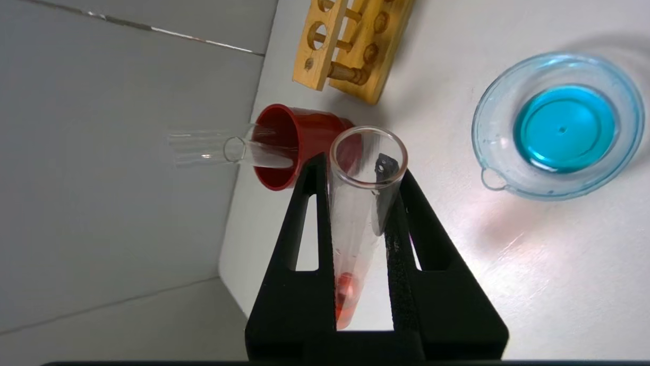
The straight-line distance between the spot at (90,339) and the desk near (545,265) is 63.2 cm.
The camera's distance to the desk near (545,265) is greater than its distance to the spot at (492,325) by 17.7 cm.
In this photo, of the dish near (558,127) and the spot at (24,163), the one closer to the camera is the dish near (558,127).
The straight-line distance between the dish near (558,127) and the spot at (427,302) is 22.1 cm.
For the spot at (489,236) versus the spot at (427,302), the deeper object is the spot at (489,236).
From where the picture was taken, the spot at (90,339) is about 53.8 cm away.
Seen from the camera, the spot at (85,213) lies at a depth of 43.6 cm.
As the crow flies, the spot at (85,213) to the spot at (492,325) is 50.1 cm.
